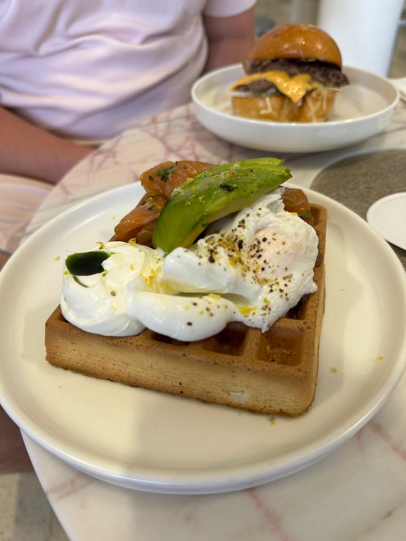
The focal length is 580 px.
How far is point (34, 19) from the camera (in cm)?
55.7
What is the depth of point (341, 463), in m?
0.312
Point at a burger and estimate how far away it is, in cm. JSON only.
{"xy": [289, 76], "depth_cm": 55.9}
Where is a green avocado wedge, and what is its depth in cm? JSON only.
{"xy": [215, 199], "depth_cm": 33.9}
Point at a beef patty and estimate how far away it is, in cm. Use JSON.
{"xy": [298, 68], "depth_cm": 56.4}
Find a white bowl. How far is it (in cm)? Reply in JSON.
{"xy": [297, 137], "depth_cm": 50.3}
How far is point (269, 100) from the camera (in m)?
0.541
